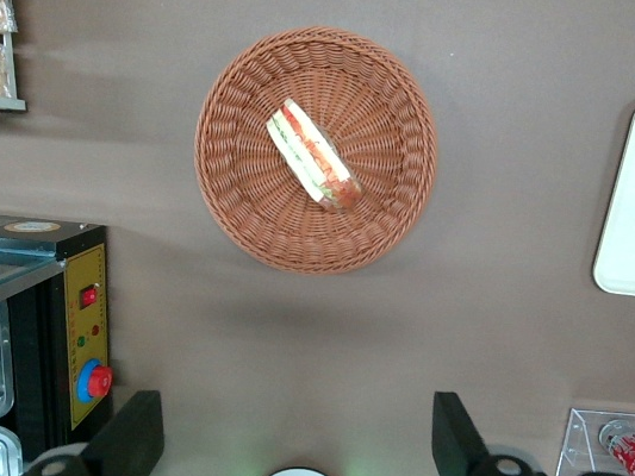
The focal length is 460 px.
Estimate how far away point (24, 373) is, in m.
0.55
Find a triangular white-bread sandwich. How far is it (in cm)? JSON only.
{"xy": [312, 156], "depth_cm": 51.0}
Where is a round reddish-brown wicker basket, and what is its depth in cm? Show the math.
Position in the image: (219, 187)
Opposite edges: (315, 27), (315, 273)
Size in the image = 273 − 27 = 246 px
Real size ≈ 29.1 cm
Depth = focal length × real size ÷ size in the image = 460 × 29.1 ÷ 246 = 54.4 cm
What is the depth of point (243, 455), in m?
0.72
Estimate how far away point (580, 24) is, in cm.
56.6
